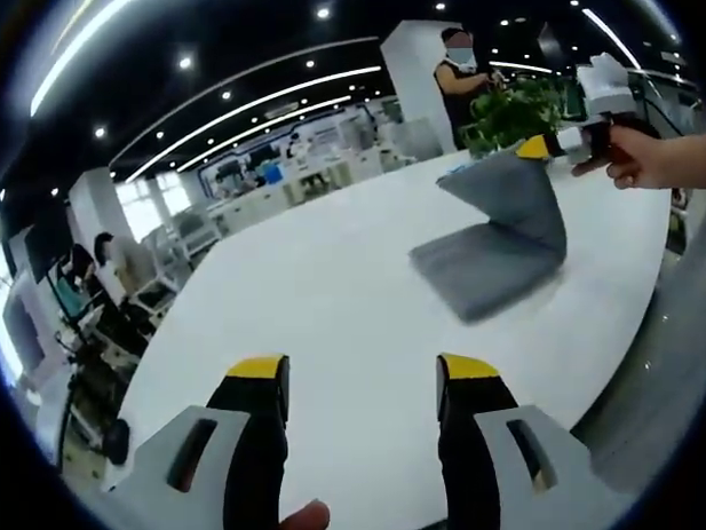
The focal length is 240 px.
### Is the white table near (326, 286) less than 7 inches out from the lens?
no

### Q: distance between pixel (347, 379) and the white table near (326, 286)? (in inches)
8.0 inches

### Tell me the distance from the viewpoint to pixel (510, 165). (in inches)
9.5 inches

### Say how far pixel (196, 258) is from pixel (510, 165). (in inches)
108.5 inches

